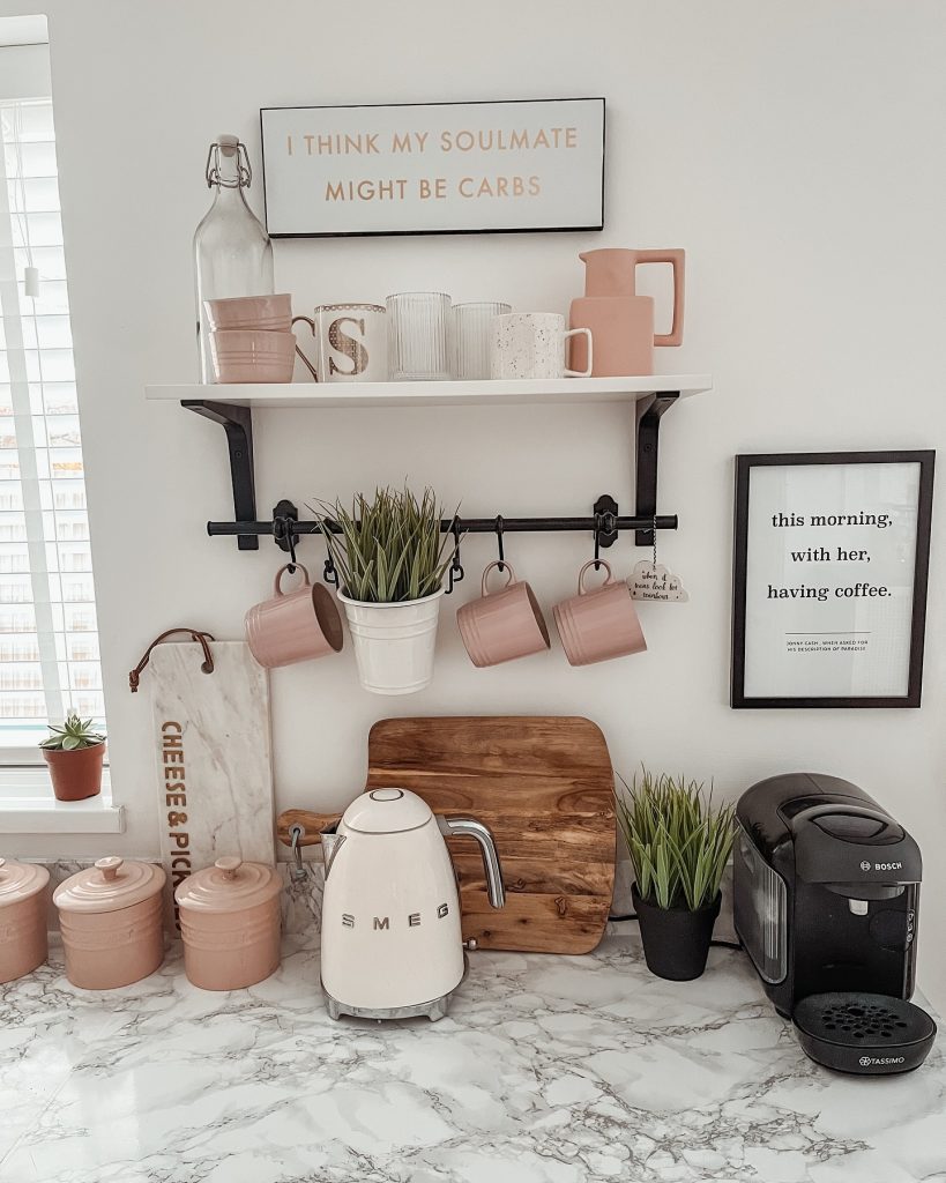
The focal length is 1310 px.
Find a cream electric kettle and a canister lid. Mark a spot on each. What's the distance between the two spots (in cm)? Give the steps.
Cream electric kettle: at (395, 906), depth ≈ 139.0 cm
Canister lid: at (109, 886), depth ≈ 150.6 cm
Gap in the image plane ≈ 33.6 cm
Depth gap = 150.6 - 139.0 = 11.6 cm
Distance = sqrt(gap in the image plane^2 + depth gap^2) = sqrt(33.6^2 + 11.6^2) = 35.5 cm
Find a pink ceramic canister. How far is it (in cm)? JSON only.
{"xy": [230, 924], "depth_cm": 146.8}
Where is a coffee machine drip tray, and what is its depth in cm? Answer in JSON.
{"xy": [863, 1033], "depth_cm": 130.8}
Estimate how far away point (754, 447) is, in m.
1.527
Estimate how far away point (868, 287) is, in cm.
149.3
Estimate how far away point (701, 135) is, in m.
1.474
